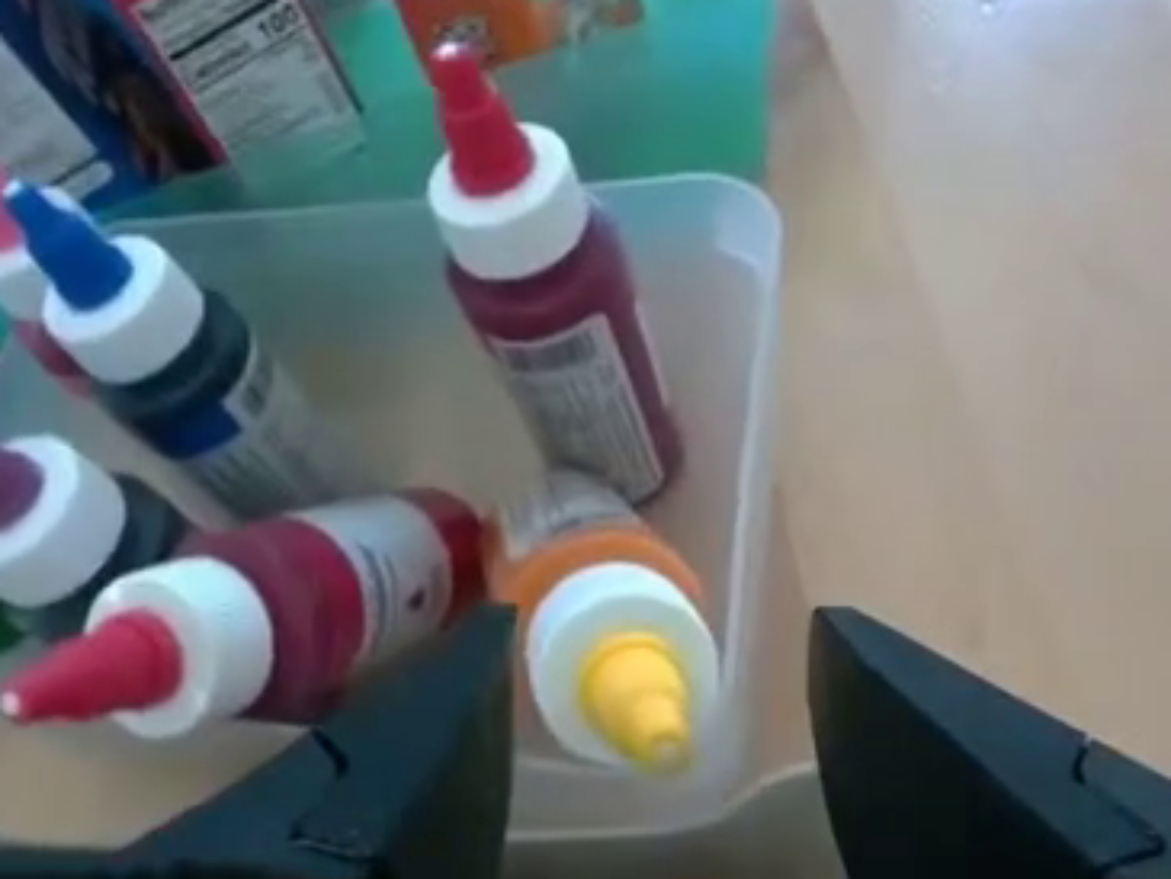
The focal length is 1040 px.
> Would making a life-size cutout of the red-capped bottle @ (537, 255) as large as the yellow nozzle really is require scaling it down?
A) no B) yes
B
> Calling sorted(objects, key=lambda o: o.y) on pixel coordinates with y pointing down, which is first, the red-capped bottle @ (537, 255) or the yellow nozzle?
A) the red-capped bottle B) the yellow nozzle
A
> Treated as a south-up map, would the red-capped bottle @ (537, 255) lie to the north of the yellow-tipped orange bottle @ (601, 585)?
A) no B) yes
A
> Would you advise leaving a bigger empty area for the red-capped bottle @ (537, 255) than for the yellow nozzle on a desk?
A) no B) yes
B
